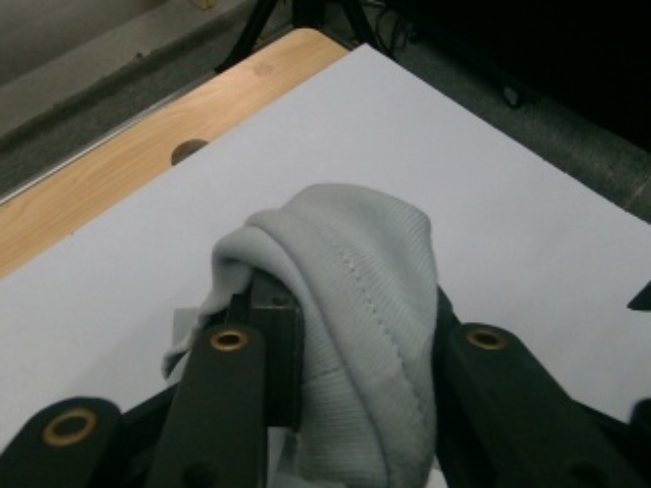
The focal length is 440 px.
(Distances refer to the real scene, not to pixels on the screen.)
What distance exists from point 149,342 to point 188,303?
4.4 cm

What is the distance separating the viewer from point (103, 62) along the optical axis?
4.462ft

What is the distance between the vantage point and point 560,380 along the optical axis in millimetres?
356

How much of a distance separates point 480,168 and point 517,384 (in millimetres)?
423

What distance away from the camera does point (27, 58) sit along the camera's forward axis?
4.423 feet

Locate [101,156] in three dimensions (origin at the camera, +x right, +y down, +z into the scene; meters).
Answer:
(-0.246, -0.096, 0.462)

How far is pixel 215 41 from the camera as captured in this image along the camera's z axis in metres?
1.497

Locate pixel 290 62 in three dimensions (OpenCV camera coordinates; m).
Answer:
(-0.044, -0.227, 0.550)

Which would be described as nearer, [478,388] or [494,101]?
[478,388]

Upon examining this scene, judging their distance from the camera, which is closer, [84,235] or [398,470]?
[398,470]

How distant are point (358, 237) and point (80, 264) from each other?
0.367 m

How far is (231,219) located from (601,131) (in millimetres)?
1330

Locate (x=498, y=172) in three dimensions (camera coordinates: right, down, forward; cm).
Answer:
(17.0, -7.1, 45.6)

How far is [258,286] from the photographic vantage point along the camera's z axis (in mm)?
84

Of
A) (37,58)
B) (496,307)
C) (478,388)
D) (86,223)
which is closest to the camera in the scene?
(478,388)

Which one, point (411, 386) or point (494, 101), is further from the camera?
point (494, 101)

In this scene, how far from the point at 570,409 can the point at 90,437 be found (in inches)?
2.41

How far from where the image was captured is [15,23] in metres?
1.424

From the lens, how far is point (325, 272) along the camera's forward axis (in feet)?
0.267

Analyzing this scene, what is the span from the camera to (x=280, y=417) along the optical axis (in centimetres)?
7.5

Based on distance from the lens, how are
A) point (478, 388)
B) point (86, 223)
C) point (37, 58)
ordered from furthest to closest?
point (37, 58) > point (86, 223) > point (478, 388)

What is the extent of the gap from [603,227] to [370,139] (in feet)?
0.757

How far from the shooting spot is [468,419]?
6.6 cm
